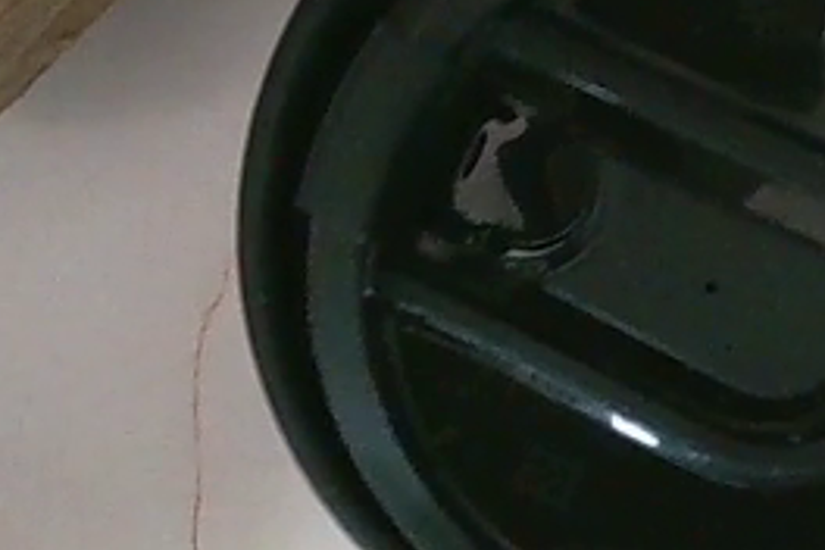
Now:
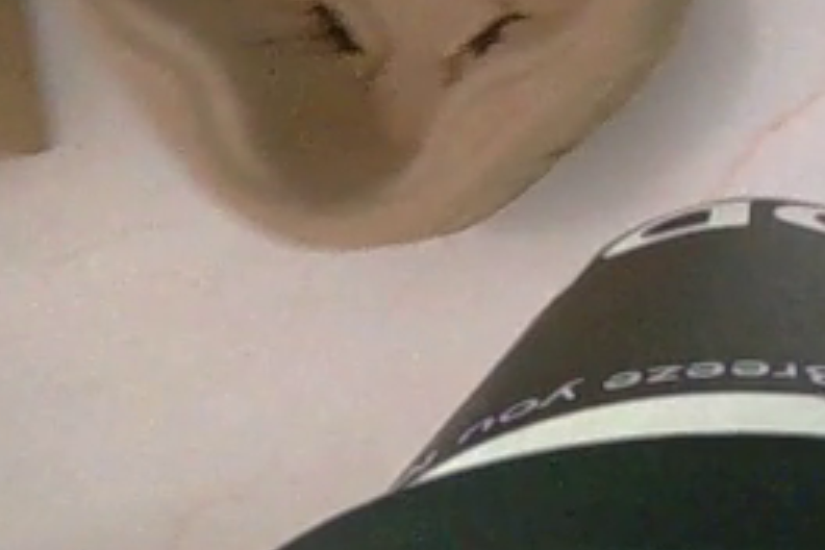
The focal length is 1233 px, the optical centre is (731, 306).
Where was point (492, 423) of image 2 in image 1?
moved
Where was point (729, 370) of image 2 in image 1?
moved
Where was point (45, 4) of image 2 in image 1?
out of view
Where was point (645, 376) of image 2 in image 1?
moved
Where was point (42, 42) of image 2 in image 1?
out of view
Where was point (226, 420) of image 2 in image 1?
out of view
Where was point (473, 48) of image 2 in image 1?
out of view
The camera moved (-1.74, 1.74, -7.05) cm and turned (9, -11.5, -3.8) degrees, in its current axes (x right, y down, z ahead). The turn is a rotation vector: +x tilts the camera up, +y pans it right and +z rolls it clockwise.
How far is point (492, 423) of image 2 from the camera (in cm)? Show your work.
In image 1: it moved, so can't triangulate
Depth ≈ 8.0 cm
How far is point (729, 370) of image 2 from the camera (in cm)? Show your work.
In image 1: it moved, so can't triangulate
Depth ≈ 8.0 cm
